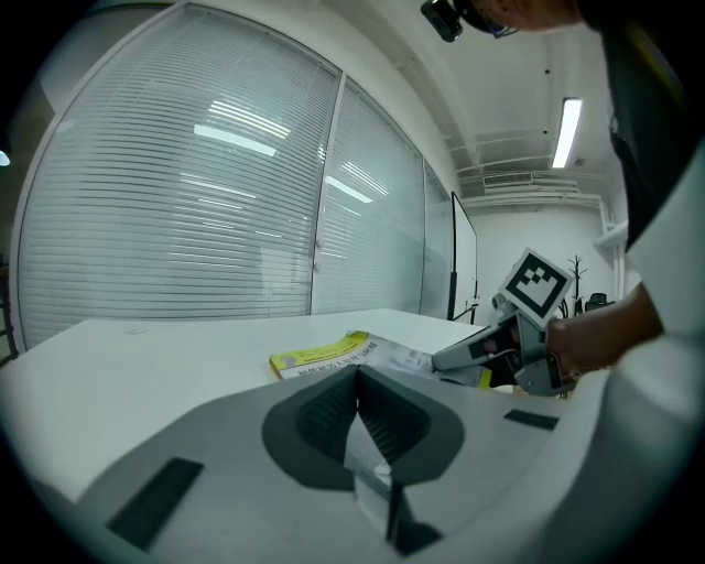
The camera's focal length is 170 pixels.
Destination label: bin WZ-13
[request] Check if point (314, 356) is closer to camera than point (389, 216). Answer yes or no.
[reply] yes
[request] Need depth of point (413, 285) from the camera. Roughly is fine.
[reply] The camera is 128cm from point (413, 285).
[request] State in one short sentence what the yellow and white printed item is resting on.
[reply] It is resting on a white table.
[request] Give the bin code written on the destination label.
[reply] WZ-13
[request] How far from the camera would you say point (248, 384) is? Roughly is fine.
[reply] The depth is 18cm.
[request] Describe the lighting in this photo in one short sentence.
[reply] The room is lit by bright white ceiling lights that reflect in the glass.
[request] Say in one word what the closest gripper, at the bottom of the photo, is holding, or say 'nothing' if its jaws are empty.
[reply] Nothing
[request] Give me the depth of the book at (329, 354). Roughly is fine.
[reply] I'd estimate 26cm.
